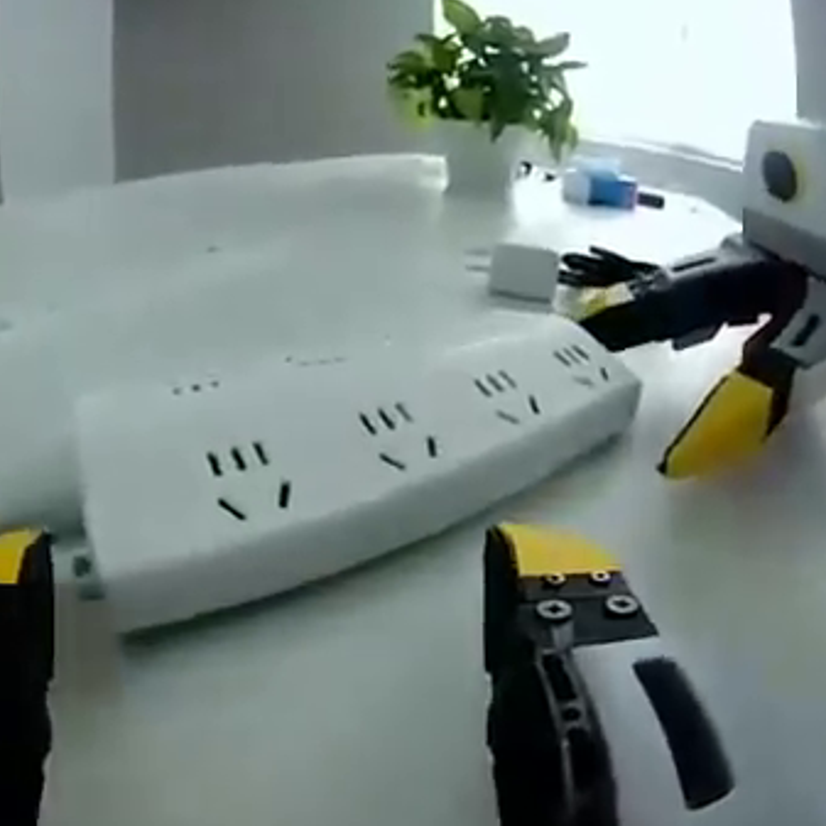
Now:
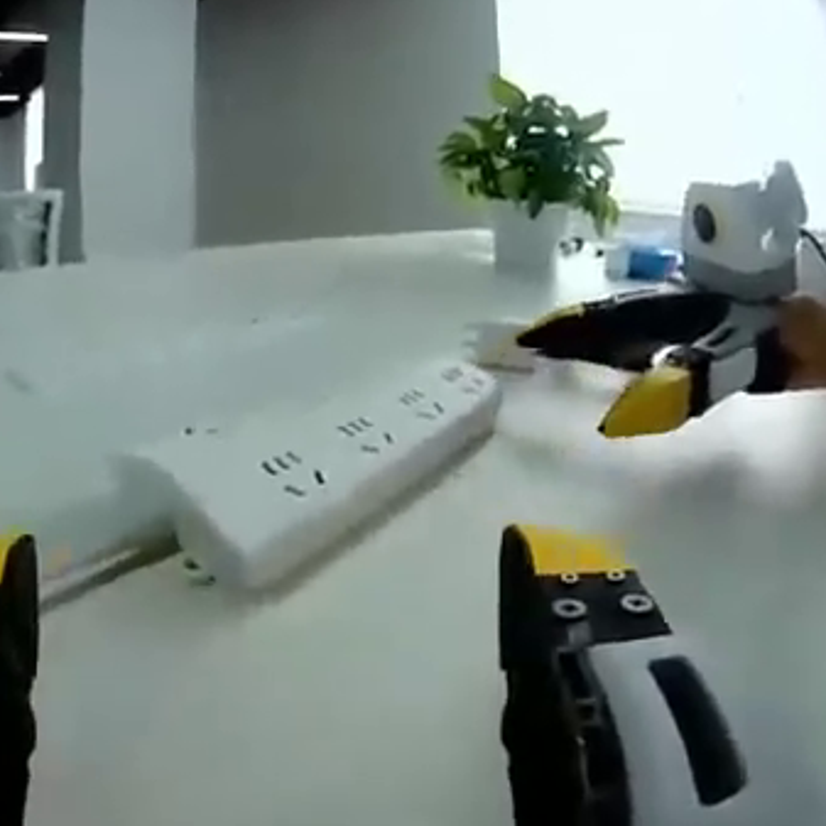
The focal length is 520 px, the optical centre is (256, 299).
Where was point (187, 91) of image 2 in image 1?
[105, 27]
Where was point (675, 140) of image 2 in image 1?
[616, 73]
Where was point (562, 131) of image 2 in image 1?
[519, 52]
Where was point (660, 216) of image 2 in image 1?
[605, 145]
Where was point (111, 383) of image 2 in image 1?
[58, 343]
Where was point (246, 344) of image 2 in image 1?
[214, 281]
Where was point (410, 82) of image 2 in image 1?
[339, 10]
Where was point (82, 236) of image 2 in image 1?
[0, 180]
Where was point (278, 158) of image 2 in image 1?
[200, 91]
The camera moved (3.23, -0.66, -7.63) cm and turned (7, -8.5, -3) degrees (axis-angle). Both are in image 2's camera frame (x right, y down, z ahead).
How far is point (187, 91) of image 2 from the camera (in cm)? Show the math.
In image 1: (105, 27)
Lens distortion: too large to triangulate
Estimated depth ≈ 300.0 cm
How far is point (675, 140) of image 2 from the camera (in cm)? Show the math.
In image 1: (616, 73)
Lens distortion: too large to triangulate
Estimated depth ≈ 155.1 cm
